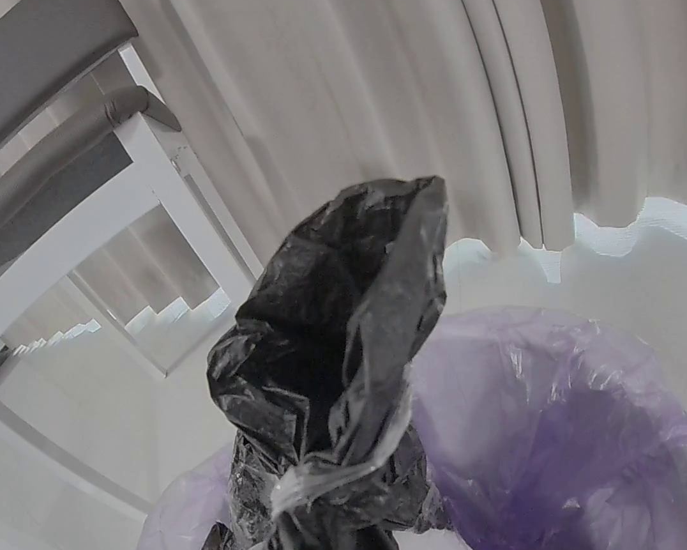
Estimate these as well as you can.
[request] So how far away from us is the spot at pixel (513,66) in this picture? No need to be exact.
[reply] about 0.38 meters
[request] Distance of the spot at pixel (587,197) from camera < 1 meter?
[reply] yes
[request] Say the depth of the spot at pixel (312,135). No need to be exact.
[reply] about 0.58 meters
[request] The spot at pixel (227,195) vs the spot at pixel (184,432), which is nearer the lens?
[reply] the spot at pixel (184,432)
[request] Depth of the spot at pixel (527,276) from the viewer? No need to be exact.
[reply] about 0.52 meters
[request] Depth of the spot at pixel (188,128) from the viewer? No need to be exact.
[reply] about 0.61 meters
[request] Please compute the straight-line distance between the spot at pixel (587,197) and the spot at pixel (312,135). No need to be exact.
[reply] about 0.49 meters
